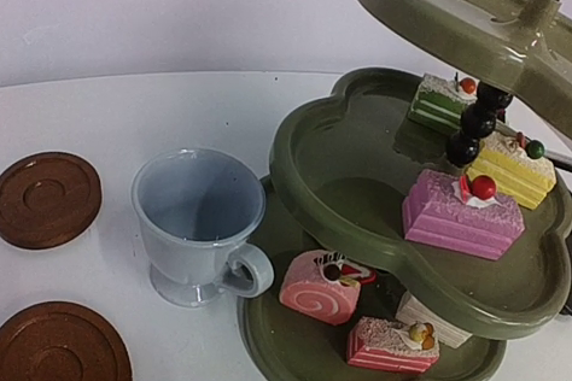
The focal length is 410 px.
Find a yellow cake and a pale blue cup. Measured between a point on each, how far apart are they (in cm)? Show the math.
Yellow cake: pixel (525, 179), depth ≈ 26.6 cm
Pale blue cup: pixel (198, 199), depth ≈ 30.1 cm
Gap across the image ≈ 23.9 cm
Depth gap = 30.1 − 26.6 = 3.5 cm
Distance = √(gap across the image² + depth gap²) = √(23.9² + 3.5²) = 24.2 cm
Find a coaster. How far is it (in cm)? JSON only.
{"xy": [56, 363], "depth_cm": 22.9}
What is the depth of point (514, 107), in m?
0.81
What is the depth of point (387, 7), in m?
0.15
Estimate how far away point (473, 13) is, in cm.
21.2
